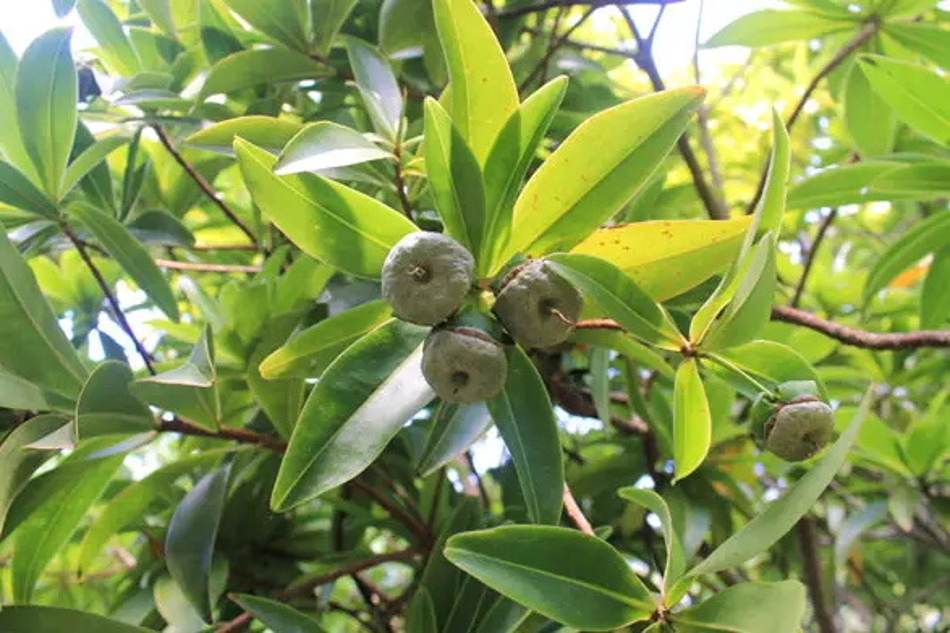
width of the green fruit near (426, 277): 30 millimeters
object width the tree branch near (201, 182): 5 millimeters
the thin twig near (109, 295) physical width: 3 millimeters
